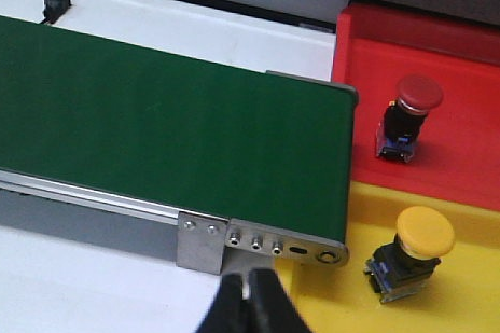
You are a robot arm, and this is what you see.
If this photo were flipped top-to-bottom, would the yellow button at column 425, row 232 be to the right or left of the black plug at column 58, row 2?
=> Right.
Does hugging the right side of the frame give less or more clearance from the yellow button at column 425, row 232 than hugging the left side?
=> Less.
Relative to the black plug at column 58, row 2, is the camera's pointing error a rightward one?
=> Yes.
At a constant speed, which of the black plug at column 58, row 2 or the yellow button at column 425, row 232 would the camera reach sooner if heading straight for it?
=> The yellow button.
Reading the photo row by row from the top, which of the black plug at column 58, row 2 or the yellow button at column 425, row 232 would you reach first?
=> The black plug.
